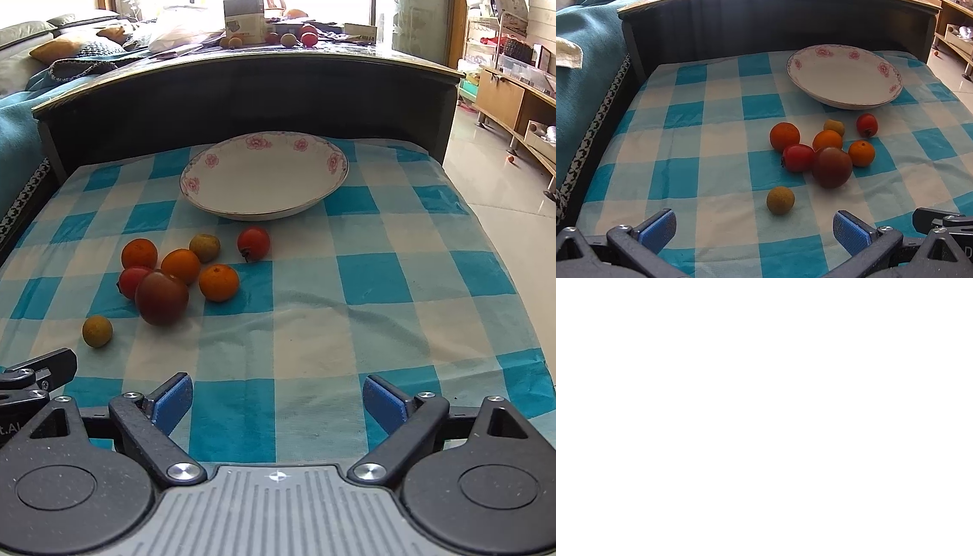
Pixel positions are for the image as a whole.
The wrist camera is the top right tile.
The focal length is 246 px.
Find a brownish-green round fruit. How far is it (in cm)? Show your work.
Pixel: (780, 200)
Edges: (766, 200), (795, 200)
Span in pixels = 795 - 766 = 29 px
Actual span ~ 2.7 cm
Distance from the camera = focal length * actual span / span in pixels = 246 * 2.7 / 29 = 22.9 cm
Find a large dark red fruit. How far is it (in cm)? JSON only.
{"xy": [832, 167], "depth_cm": 22.4}
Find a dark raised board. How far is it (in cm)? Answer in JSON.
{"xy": [780, 15], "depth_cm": 38.0}
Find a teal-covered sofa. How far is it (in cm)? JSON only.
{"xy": [556, 84], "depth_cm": 21.9}
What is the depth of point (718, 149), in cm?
28.9
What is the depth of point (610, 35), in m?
0.35
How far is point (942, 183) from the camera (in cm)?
22.5
